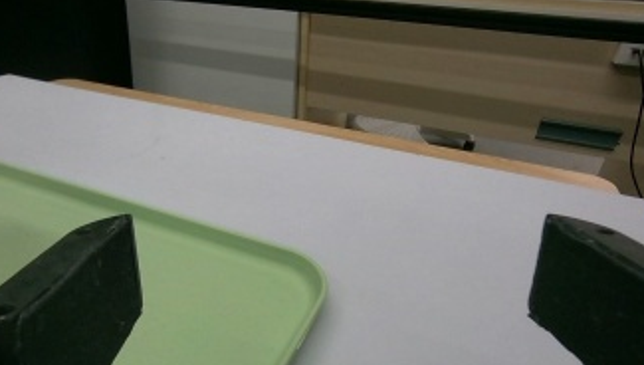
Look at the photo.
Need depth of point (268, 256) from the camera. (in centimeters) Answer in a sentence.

Along the camera's viewing axis, point (268, 256) is 25.6 centimeters out.

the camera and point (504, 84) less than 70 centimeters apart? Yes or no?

No

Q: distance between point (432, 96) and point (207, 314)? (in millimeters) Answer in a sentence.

Point (207, 314) lies at a distance from point (432, 96) of about 1290 millimeters.

